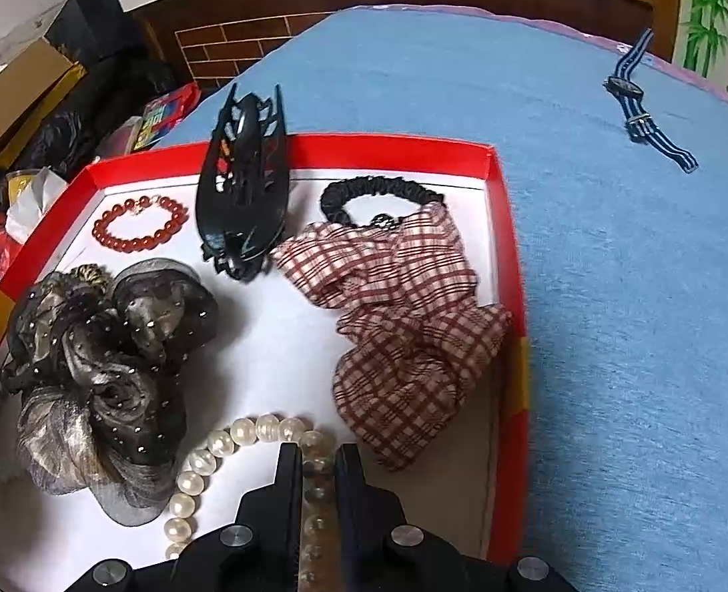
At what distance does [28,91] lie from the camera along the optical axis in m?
0.598

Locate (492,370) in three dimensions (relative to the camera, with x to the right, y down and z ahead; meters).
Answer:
(0.048, 0.026, 0.144)

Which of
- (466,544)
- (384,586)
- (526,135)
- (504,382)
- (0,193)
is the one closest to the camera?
(384,586)

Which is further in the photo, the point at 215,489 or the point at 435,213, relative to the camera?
the point at 435,213

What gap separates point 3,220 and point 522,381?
979 millimetres

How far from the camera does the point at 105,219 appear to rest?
0.732ft

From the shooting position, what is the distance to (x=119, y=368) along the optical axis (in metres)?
0.106

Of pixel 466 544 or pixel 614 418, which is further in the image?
pixel 614 418

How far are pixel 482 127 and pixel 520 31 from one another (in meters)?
0.300

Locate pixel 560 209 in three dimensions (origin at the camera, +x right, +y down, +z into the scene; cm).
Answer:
(11.0, -5.0, 20.7)

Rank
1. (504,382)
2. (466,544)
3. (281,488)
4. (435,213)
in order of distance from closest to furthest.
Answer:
(281,488), (466,544), (504,382), (435,213)

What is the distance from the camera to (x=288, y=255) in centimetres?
13.9

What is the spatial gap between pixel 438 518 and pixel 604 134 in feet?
0.963

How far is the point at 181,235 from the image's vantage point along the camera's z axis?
0.205 meters

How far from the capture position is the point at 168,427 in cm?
11.1

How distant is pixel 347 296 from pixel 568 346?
95 millimetres

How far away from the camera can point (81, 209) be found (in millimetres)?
231

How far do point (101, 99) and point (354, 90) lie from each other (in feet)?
2.677

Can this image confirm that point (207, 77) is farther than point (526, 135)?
Yes

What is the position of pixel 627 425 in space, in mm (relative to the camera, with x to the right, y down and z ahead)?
(106, 46, 132)

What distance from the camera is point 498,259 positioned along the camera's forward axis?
0.563ft

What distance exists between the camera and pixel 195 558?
60mm

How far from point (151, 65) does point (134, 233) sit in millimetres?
1035
